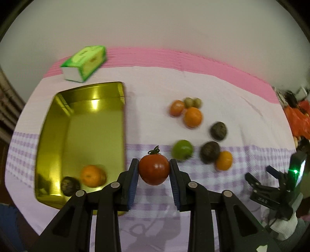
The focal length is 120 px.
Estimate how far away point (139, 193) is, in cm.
18.1
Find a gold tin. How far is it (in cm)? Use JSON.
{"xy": [58, 120], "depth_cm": 21.5}
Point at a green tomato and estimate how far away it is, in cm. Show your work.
Pixel: (182, 149)
Edge pixels: (173, 145), (192, 156)
Size in pixels = √((192 − 173)² + (156 − 145)²) = 22 px
Physical size ≈ 3.8 cm
Distance = focal length × physical size / size in pixels = 120 × 3.8 / 22 = 20.7 cm
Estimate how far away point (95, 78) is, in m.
0.297
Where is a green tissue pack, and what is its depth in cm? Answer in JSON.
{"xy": [85, 62], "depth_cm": 25.1}
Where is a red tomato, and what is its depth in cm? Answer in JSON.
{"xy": [154, 169], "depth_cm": 10.3}
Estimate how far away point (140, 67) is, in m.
0.332
